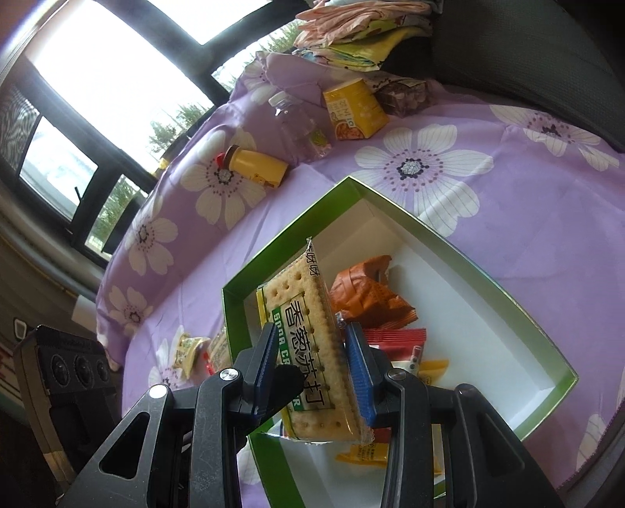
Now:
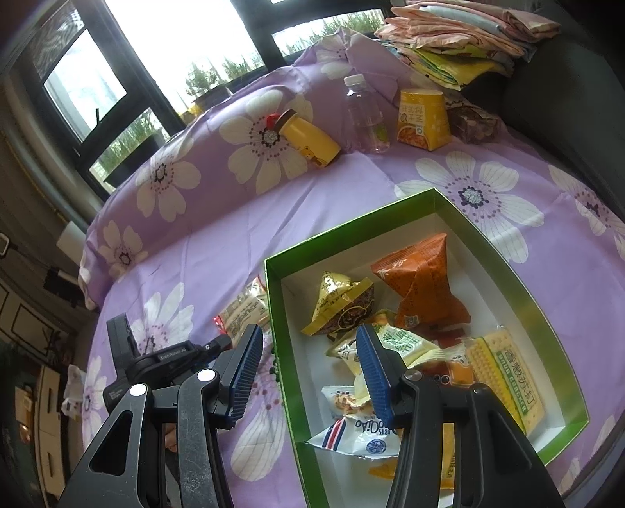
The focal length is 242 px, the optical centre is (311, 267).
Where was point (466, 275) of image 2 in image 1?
[410, 247]
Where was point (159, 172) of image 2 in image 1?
[141, 234]
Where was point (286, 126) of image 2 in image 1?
[233, 162]
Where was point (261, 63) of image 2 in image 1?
[211, 104]
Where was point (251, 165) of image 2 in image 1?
[216, 205]
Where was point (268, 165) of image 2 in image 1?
[231, 201]
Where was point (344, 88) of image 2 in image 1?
[272, 109]
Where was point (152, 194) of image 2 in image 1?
[141, 254]
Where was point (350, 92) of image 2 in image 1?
[278, 111]
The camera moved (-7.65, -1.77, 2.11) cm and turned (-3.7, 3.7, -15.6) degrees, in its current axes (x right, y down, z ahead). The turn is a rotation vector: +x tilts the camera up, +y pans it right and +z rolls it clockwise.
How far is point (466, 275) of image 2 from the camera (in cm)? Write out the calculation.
Same point in image 1: (410, 247)
Lens distortion: too large to triangulate
Estimated depth ≈ 22.4 cm
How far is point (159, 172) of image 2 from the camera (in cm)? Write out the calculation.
Same point in image 1: (141, 234)
Lens distortion: too large to triangulate
Estimated depth ≈ 49.6 cm
